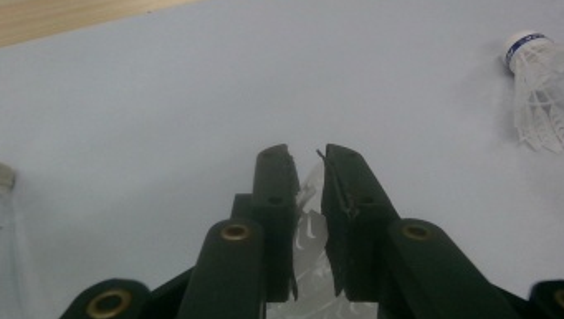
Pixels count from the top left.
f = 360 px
### What's the range from the camera to pixel x=503, y=17, in centimeters? Number only.
27.7

### Say how far pixel x=318, y=61 is from pixel x=503, y=17. Give it in centimeters. Number only.
15.9

### In this picture, how far from the camera is pixel x=315, y=242, in centimeters? Number only.
9.7

### What distance is there between pixel x=62, y=152 and pixel x=315, y=242, in centimeters? Number only.
15.2

### What is the distance between the camera and pixel x=105, y=123, in centimeters? Number only.
19.4

### What is the direct line distance between pixel x=549, y=238 and pixel x=202, y=152, in centimeters? Number only.
17.8

